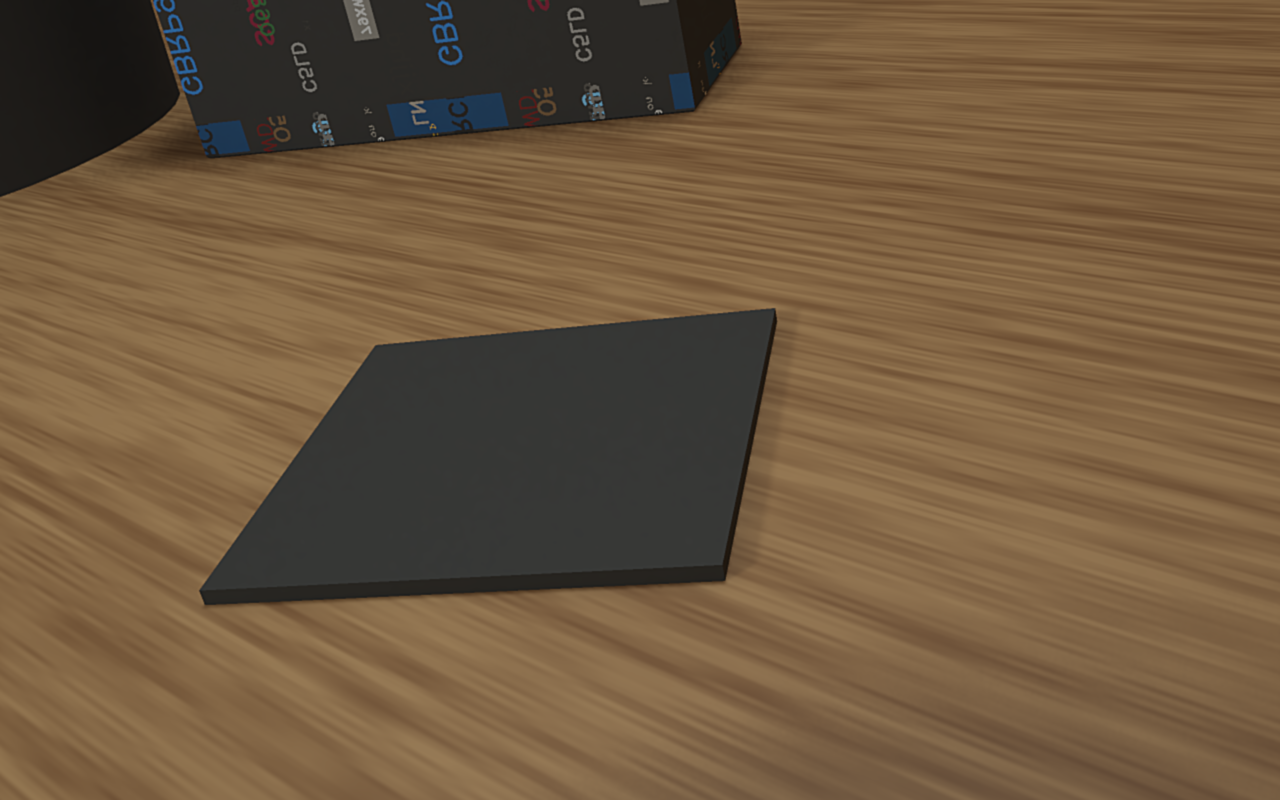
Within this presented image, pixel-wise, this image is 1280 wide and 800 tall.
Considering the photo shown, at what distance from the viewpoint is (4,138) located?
1.532 feet

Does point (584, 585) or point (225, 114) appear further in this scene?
point (225, 114)

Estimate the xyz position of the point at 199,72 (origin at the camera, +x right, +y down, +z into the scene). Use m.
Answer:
(-0.140, -0.104, 0.448)

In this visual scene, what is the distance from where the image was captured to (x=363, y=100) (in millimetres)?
438

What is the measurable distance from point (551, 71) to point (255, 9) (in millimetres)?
95

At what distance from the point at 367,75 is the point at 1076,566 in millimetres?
304

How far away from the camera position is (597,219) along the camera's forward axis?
349 millimetres

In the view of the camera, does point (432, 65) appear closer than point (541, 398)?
No

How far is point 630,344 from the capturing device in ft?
0.906

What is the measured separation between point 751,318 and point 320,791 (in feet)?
0.428

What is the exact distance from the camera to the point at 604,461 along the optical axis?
0.238 meters

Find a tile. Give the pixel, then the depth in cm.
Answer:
[517,466], 24.2 cm

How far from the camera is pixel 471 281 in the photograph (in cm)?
32.8

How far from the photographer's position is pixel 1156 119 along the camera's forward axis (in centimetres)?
33.8

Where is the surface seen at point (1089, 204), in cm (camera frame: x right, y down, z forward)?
(9.6, -4.2, 30.1)

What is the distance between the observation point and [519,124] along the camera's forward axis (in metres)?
0.428

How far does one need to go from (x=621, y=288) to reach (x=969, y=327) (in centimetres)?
8.0

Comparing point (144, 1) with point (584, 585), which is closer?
point (584, 585)
